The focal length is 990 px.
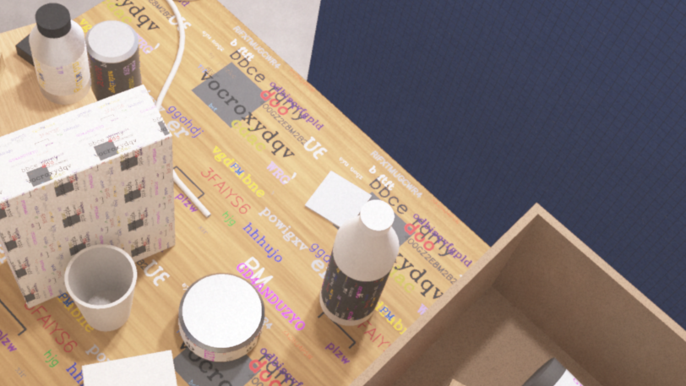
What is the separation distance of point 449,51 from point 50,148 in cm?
79.1

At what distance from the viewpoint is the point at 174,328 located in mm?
1004

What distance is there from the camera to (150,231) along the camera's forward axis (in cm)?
99.1

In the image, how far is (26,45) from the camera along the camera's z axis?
972mm

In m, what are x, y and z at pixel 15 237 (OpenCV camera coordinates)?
(-0.284, 0.039, 0.868)

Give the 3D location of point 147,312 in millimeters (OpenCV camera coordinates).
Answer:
(-198, 121, 1008)

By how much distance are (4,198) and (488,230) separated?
1.052 m

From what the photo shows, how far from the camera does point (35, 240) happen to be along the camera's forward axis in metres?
0.888

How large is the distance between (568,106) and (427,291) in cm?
44.4

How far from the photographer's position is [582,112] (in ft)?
4.460

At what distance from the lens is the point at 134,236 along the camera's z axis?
38.68 inches

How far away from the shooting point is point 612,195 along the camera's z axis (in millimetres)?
1420

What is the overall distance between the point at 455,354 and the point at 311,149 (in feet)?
0.927

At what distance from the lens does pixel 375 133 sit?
5.914ft

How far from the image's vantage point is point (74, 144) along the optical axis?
843mm

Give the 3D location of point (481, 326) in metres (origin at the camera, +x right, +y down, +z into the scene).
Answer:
(0.146, 0.141, 1.046)

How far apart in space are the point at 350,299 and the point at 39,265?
295 mm

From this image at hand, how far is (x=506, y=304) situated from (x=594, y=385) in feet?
0.401
